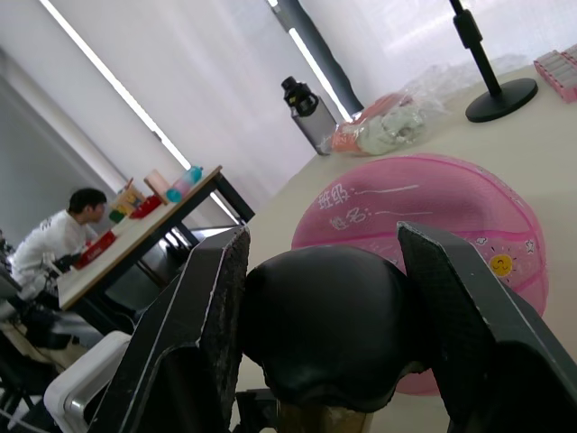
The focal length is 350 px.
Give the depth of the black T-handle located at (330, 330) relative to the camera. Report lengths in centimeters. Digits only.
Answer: 6.8
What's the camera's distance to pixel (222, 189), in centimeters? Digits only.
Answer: 155.1
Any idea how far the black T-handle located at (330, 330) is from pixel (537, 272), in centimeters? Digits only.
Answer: 17.7
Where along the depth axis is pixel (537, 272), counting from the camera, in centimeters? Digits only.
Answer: 19.0
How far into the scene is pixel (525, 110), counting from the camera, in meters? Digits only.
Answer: 0.474
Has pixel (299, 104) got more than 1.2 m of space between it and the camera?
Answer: no
